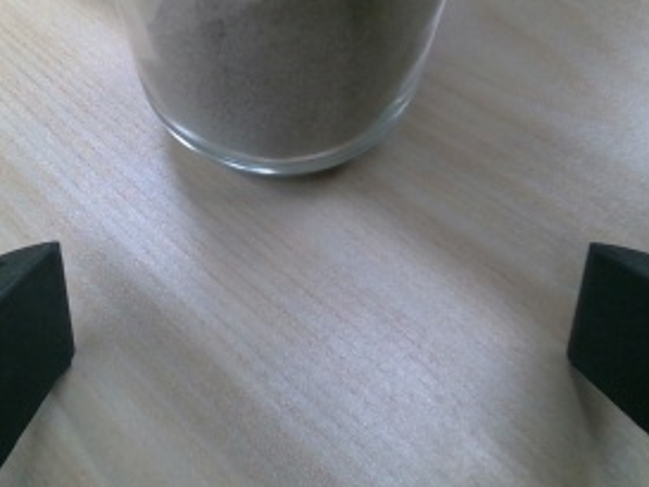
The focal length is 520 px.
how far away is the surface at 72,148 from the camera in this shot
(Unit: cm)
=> It's roughly 13.5 centimeters from the lens.
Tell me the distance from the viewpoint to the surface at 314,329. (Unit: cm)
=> The camera is 12.1 centimeters from the surface at 314,329.
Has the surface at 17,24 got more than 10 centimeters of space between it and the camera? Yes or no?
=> yes
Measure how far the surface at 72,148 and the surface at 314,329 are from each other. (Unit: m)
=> My estimate is 0.082 meters.
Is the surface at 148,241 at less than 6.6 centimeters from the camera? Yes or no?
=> no
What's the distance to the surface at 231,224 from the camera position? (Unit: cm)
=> It's about 13.0 centimeters away.
